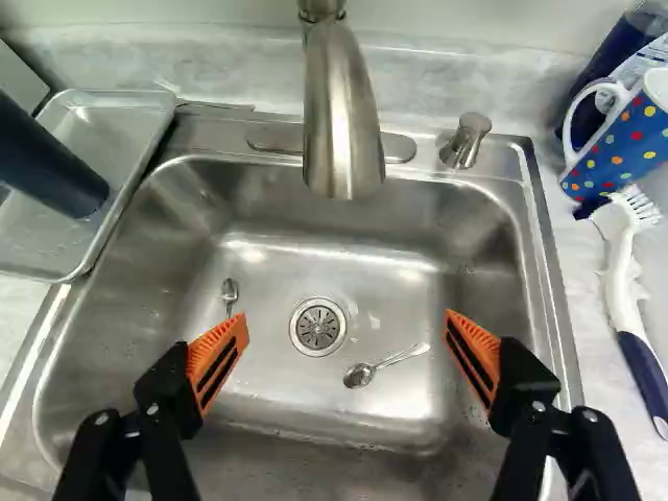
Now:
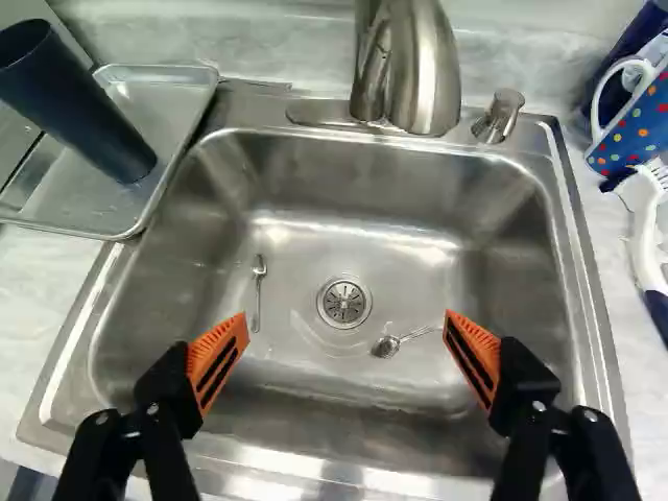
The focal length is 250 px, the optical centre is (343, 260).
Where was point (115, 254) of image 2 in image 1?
[62, 295]
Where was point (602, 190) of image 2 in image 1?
[577, 217]
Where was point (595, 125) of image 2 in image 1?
[567, 150]
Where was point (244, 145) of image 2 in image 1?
[202, 172]
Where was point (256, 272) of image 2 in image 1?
[226, 299]
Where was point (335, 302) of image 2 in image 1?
[309, 327]
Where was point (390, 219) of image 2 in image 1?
[365, 241]
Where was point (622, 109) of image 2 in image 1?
[595, 133]
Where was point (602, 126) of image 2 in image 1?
[576, 150]
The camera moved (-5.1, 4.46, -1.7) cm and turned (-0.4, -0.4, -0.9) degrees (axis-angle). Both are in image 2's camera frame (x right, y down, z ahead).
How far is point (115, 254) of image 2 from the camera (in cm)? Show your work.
Same point in image 1: (62, 295)
Lens distortion: too large to triangulate
Estimated depth ≈ 31.7 cm
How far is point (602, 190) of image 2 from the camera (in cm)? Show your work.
Same point in image 1: (577, 217)
Lens distortion: too large to triangulate
Estimated depth ≈ 34.7 cm
